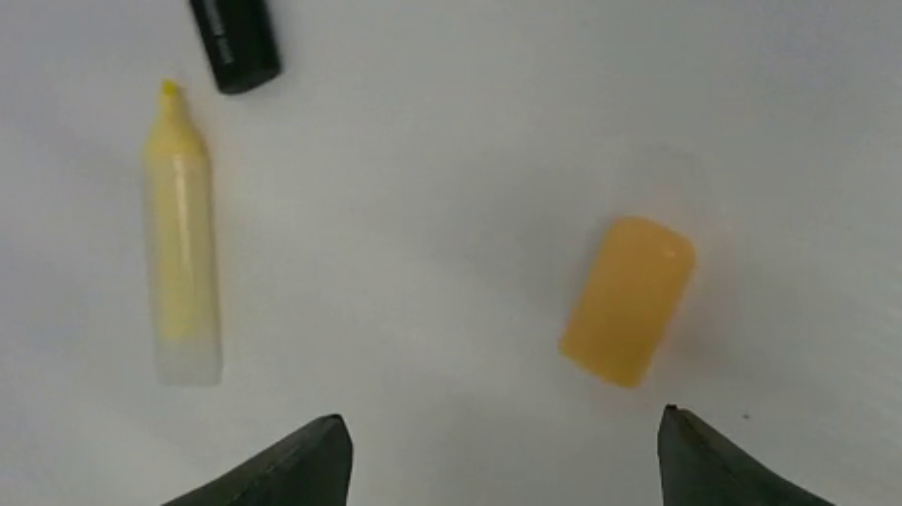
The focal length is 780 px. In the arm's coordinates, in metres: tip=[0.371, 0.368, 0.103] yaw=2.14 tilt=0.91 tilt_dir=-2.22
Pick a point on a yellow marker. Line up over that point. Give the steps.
Yellow marker: at (177, 159)
Where the gripper would land: (614, 389)
Offset right in the picture: about -0.143 m
Offset up in the picture: about 0.073 m
Picture right, in the arm's axes = (cos(yaw), sin(yaw)) = (cos(2.14), sin(2.14)) = (-0.539, 0.842)
Picture up, in the arm's axes = (-sin(yaw), cos(yaw)) = (-0.842, -0.539)
Move = offset right * picture right + offset up * picture up = -0.143 * (-0.539, 0.842) + 0.073 * (-0.842, -0.539) = (0.016, -0.160) m
New position = tip + move = (0.371, 0.368) + (0.016, -0.160) = (0.387, 0.208) m
Distance to move = sqrt(0.016^2 + (-0.160)^2) = 0.161 m
Lined up before moving (within 0.02 m)? 0.161 >= 0.02, so no
